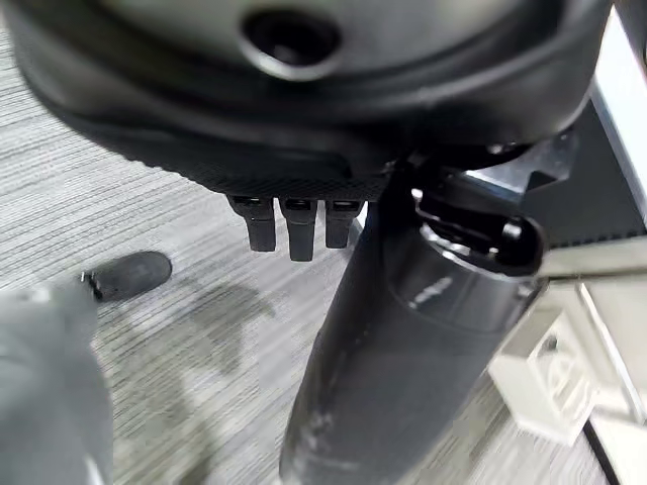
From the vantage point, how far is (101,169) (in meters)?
0.54

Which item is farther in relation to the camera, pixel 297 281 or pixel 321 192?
pixel 297 281

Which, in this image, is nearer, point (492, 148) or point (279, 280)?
point (492, 148)

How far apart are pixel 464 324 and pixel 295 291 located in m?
0.60

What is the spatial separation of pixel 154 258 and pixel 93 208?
129mm

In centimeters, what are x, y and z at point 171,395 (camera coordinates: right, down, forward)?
(-29.9, 25.1, 54.8)

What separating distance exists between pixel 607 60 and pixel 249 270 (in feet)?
1.93

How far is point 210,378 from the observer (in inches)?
22.69

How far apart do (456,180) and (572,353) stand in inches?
37.47

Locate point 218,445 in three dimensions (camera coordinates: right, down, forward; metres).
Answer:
(-0.225, 0.356, 0.574)

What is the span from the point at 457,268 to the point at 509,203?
0.069 ft

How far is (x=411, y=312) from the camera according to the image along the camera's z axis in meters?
0.07

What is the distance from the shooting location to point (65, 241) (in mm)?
507

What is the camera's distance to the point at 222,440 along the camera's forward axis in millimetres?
578

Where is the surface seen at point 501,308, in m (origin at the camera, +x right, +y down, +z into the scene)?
(0.036, 0.012, 0.068)

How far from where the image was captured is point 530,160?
6.9 cm

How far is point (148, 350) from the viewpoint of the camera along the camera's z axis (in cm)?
53.9

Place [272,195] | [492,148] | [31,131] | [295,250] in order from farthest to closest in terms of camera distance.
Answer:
1. [31,131]
2. [295,250]
3. [272,195]
4. [492,148]

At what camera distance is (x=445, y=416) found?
8.8 centimetres

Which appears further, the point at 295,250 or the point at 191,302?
the point at 191,302

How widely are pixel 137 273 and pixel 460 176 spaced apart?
0.59 meters

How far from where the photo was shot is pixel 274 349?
627mm

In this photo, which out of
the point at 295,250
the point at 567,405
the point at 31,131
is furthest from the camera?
the point at 567,405
